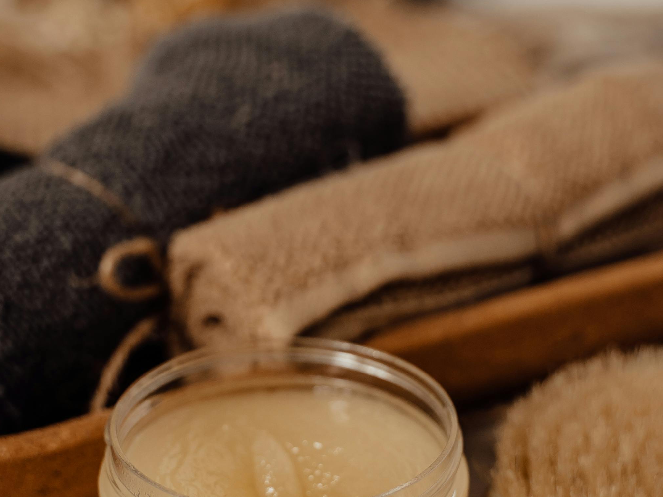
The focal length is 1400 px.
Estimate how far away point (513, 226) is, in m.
0.332
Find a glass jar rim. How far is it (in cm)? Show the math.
Position in the image: (300, 356)
Edge pixels: (107, 421), (460, 430)
Size in the image = sqrt((460 - 107)^2 + (430 - 421)^2) = 353 px
Real size: about 7.2 cm
Depth = focal length * real size / size in the image = 1400 * 7.2 / 353 = 28.6 cm
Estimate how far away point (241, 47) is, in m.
0.352
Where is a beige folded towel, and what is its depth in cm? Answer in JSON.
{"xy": [445, 206], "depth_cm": 32.3}
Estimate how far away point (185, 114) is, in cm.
33.0
